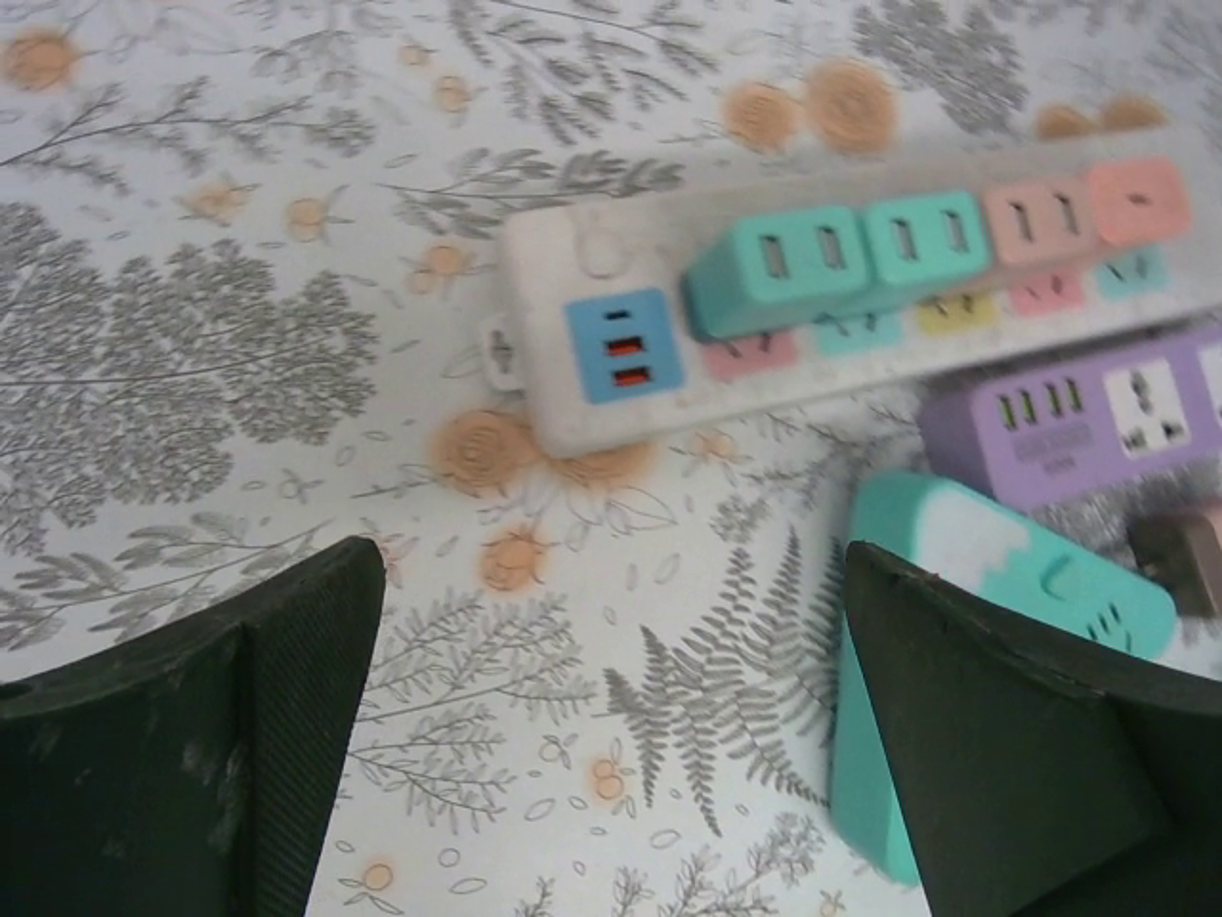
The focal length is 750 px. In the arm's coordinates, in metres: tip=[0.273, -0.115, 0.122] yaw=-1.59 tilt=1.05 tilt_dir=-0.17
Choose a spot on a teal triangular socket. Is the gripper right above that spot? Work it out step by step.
Teal triangular socket: at (993, 564)
Going straight down, the gripper lands at: (532, 566)
Gap right in the image ~ 0.149 m
Gap up in the image ~ 0.000 m
Image right, in the arm's axes = (cos(yaw), sin(yaw)) = (cos(-1.59), sin(-1.59)) = (-0.019, -1.000)
Image up, in the arm's axes = (-sin(yaw), cos(yaw)) = (1.000, -0.019)
Move = gap right * image right + gap up * image up = 0.149 * (-0.019, -1.000) + 0.000 * (1.000, -0.019) = (-0.003, -0.149) m
Target = tip + move = (0.273, -0.115) + (-0.003, -0.149) = (0.270, -0.264) m
Length of the move = sqrt((-0.003)**2 + (-0.149)**2) = 0.149 m
Lined up (within 0.02 m)? 0.149 >= 0.02, so no
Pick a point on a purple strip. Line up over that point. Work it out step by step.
Purple strip: at (1079, 409)
Going straight down, the gripper lands at: (532, 566)
Gap right in the image ~ 0.202 m
Gap up in the image ~ 0.059 m
Image right, in the arm's axes = (cos(yaw), sin(yaw)) = (cos(-1.59), sin(-1.59)) = (-0.019, -1.000)
Image up, in the arm's axes = (-sin(yaw), cos(yaw)) = (1.000, -0.019)
Move = gap right * image right + gap up * image up = 0.202 * (-0.019, -1.000) + 0.059 * (1.000, -0.019) = (0.055, -0.203) m
Target = tip + move = (0.273, -0.115) + (0.055, -0.203) = (0.328, -0.318) m
Length of the move = sqrt(0.055**2 + (-0.203)**2) = 0.210 m
Already lined up (within 0.02 m)? 0.210 >= 0.02, so no
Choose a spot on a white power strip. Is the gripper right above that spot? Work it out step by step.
White power strip: at (545, 266)
Going straight down, the gripper lands at: (532, 566)
Gap right in the image ~ -0.002 m
Gap up in the image ~ 0.094 m
Image right, in the arm's axes = (cos(yaw), sin(yaw)) = (cos(-1.59), sin(-1.59)) = (-0.019, -1.000)
Image up, in the arm's axes = (-sin(yaw), cos(yaw)) = (1.000, -0.019)
Move = gap right * image right + gap up * image up = -0.002 * (-0.019, -1.000) + 0.094 * (1.000, -0.019) = (0.094, 0.000) m
Target = tip + move = (0.273, -0.115) + (0.094, 0.000) = (0.367, -0.115) m
Length of the move = sqrt(0.094**2 + 0.000**2) = 0.094 m
Lined up (within 0.02 m)? 0.094 >= 0.02, so no
